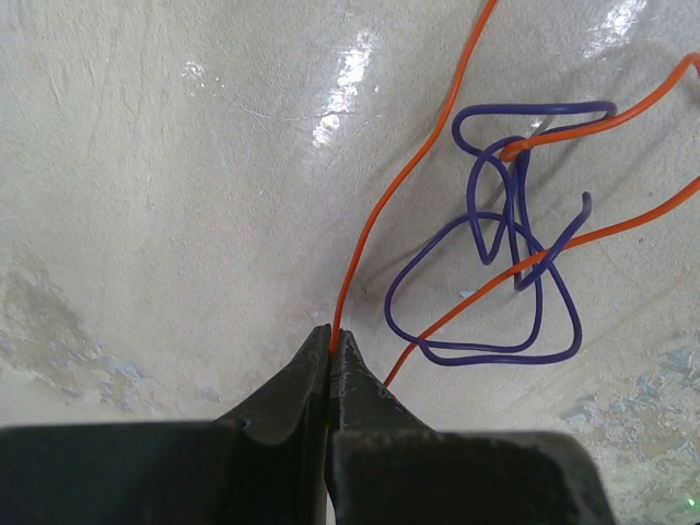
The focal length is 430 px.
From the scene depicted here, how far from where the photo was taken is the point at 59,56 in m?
0.13

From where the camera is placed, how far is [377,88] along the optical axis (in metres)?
0.12

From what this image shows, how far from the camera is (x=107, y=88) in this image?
0.13 metres

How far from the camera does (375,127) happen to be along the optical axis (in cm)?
12.2

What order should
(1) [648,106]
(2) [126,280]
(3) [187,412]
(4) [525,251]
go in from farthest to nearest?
(3) [187,412]
(2) [126,280]
(4) [525,251]
(1) [648,106]

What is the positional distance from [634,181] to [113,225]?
0.577 feet

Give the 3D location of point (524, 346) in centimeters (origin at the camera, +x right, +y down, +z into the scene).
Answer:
(5.9, 2.8, 15.0)

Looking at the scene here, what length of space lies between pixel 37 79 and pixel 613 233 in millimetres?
186

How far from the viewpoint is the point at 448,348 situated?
158mm

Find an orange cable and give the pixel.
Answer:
[405, 173]

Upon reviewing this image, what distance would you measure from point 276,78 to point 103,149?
0.07 m

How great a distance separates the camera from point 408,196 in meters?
0.13

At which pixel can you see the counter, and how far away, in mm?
[163, 218], 155 mm

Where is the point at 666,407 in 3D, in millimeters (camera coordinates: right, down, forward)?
(110, 50, 150)

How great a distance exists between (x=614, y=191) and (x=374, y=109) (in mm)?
70

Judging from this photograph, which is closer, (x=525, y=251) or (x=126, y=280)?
(x=525, y=251)

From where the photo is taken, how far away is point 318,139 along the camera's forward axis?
0.13 m

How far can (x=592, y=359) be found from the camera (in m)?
0.15

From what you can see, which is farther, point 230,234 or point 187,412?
point 187,412

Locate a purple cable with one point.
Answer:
(487, 261)
